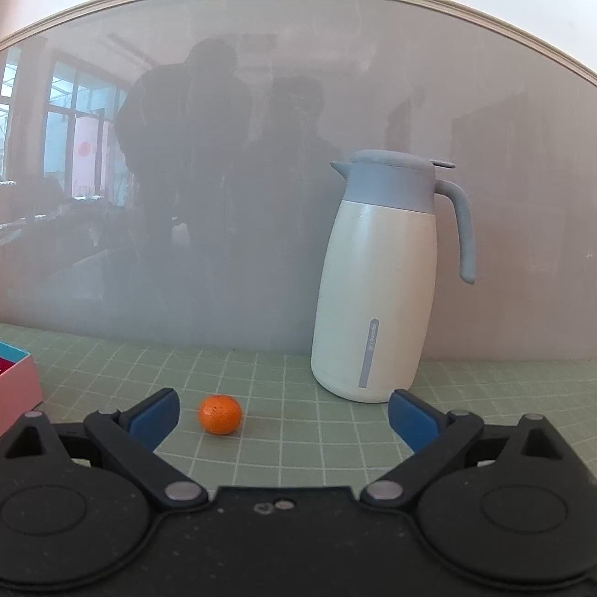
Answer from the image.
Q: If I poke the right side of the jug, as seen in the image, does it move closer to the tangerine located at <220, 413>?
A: Yes
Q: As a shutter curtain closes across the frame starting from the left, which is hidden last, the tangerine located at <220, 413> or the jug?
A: The jug
